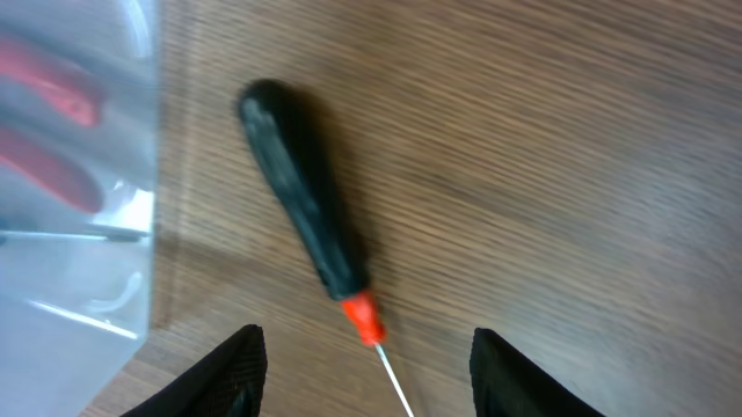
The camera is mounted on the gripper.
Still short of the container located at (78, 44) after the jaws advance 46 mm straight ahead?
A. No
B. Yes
B

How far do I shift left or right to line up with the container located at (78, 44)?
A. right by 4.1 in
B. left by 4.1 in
B

